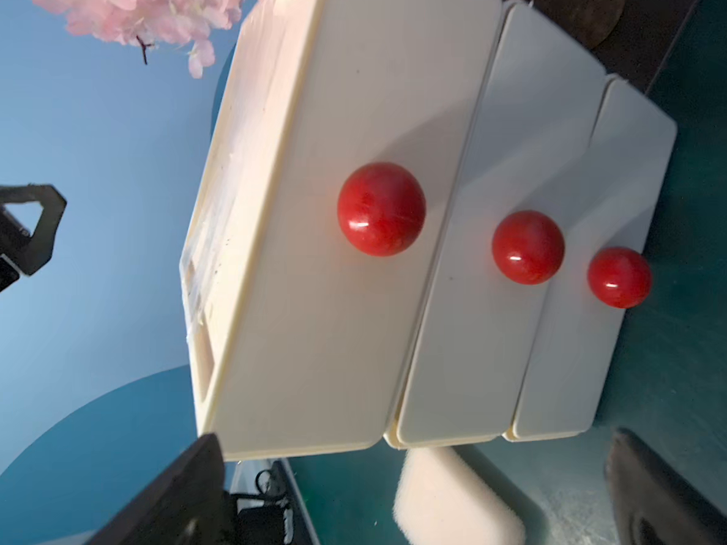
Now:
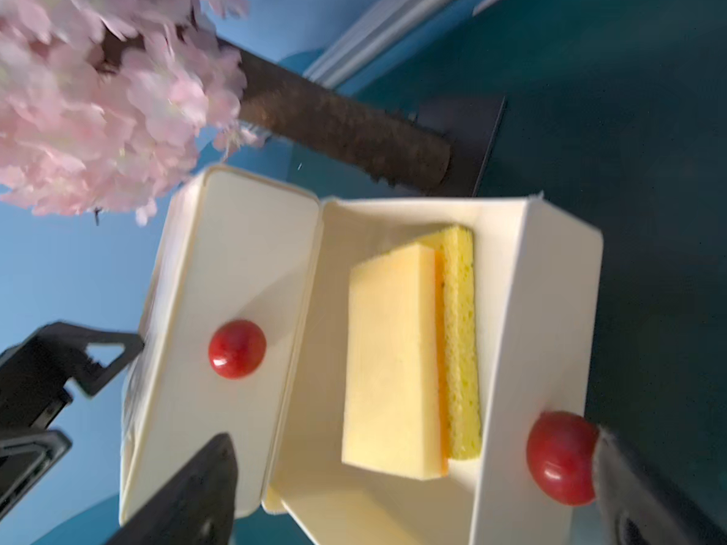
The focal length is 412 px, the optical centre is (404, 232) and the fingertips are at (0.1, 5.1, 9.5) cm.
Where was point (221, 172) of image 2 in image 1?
out of view
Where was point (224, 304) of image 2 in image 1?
[365, 135]
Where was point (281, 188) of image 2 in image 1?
out of view
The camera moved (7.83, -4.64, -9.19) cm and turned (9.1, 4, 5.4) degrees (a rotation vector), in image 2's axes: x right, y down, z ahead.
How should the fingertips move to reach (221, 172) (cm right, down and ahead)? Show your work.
Match in image 1: out of view, so can't triangulate
Estimated depth ≈ 24.5 cm
Right of the camera ≈ -10.9 cm
Down from the camera ≈ -3.3 cm
Offset = (right, down, depth) − fingertips = (-10.9, -3.3, 24.5) − (0.1, 5.1, 9.5) = (-11.0, -8.4, 15.0) cm
Between the fingers? no
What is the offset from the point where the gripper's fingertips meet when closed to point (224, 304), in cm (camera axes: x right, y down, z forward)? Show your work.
Match in image 1: (365, 135)
Lens distortion: small
Corrected for the turn = (365, 135) rotated by (-9.1, -4, -5.4) degrees = (331, 207)
Parallax in x = 331 − 224 = 107 px
Pixels from centre = 331 − 404 = -73 px
Depth = (focal length × move right − pixels from centre × move ahead) / parallax = (412 × 7.83 − (-73) × (-9.19)) / 107 = (3225.96 − 670.87) / 107 = 2555.09 / 107 = 23.9 cm
Right of the camera ≈ -10.5 cm
Down from the camera ≈ 3.9 cm
Offset = (right, down, depth) − fingertips = (-10.5, 3.9, 23.9) − (0.1, 5.1, 9.5) = (-10.6, -1.2, 14.4) cm
Between the fingers? no
